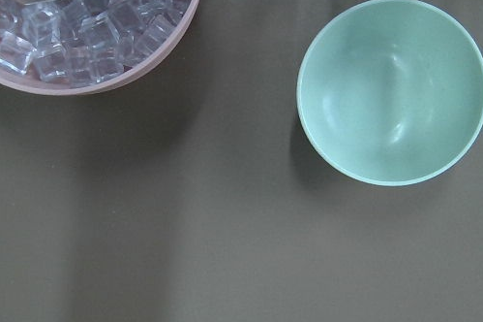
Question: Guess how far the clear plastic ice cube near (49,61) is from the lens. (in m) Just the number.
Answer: 0.338

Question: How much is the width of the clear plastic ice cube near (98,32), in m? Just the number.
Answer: 0.025

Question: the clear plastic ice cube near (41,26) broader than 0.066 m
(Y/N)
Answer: N.

